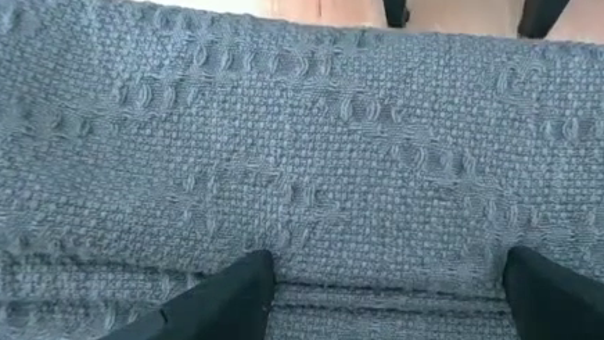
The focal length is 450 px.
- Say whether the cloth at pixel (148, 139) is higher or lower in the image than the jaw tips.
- Higher
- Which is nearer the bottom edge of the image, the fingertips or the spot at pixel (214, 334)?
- The spot at pixel (214, 334)
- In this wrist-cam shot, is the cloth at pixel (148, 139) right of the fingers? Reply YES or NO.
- NO
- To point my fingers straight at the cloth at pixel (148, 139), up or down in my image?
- Up
